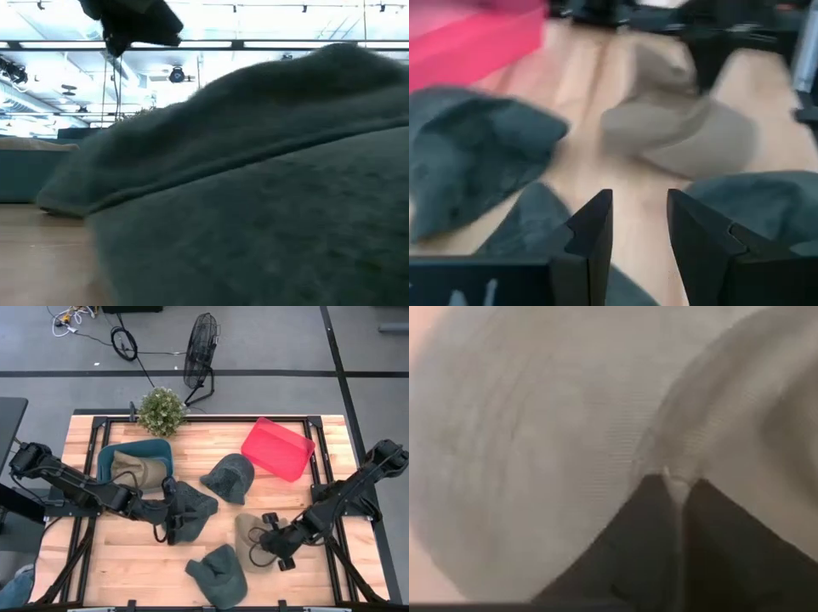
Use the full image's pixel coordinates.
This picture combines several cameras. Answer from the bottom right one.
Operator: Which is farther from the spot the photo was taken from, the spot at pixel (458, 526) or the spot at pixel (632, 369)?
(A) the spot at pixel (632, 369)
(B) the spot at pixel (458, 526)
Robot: B
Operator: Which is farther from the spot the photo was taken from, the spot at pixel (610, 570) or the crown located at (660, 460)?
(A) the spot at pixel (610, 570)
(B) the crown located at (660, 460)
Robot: B
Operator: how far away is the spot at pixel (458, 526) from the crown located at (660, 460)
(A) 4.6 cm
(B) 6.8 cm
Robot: B
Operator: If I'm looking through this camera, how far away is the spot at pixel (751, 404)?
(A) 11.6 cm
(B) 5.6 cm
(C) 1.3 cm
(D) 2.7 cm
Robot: A
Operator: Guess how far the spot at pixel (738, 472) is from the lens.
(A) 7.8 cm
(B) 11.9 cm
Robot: B
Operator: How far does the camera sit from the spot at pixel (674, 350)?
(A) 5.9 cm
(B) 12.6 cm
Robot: B
